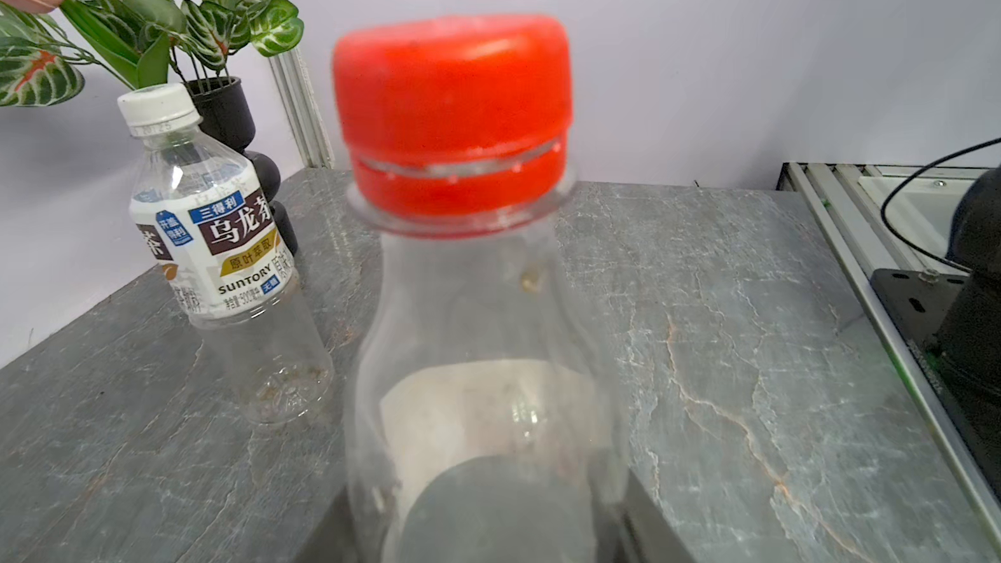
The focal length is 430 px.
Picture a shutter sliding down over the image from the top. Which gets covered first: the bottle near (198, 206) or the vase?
the vase
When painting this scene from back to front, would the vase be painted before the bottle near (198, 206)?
yes
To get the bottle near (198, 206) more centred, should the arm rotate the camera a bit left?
yes
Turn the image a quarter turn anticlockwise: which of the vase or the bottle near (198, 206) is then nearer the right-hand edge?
the bottle
